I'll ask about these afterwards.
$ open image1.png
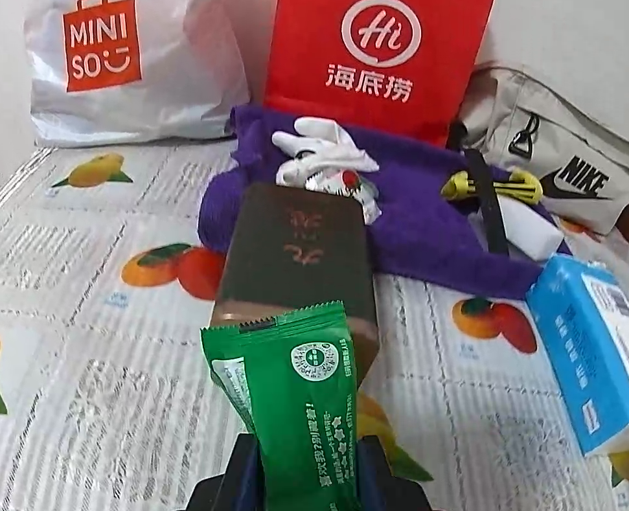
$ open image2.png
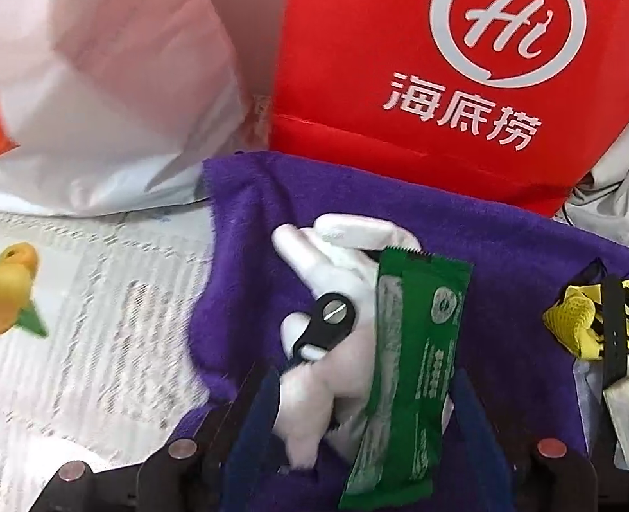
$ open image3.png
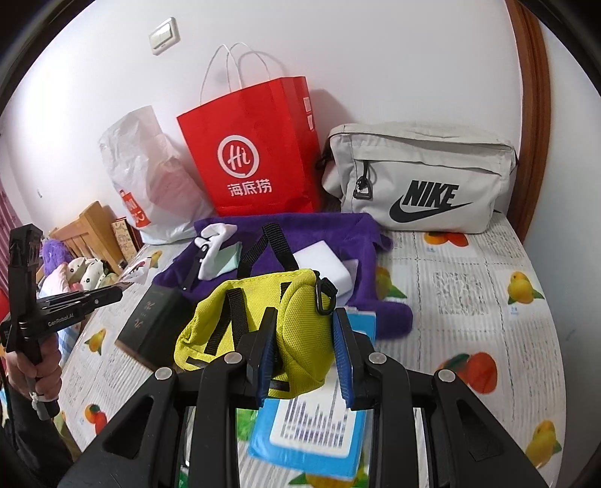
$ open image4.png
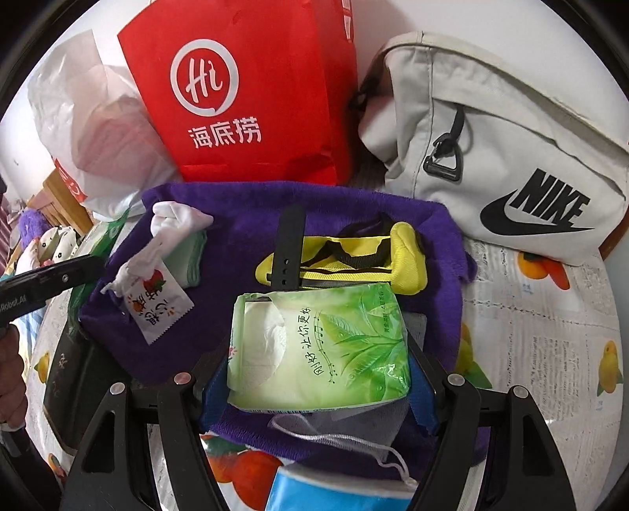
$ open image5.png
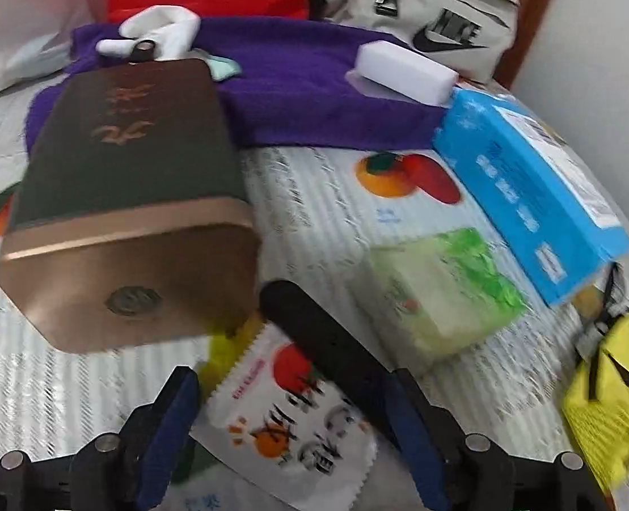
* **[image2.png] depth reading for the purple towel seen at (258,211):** 0.215 m
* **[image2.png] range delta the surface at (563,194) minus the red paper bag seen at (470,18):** 0.088 m
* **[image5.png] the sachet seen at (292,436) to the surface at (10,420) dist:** 0.112 m
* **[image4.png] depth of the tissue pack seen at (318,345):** 0.094 m
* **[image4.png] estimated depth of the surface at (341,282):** 0.131 m
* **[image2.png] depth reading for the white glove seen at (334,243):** 0.194 m
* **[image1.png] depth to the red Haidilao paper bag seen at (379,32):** 0.387 m
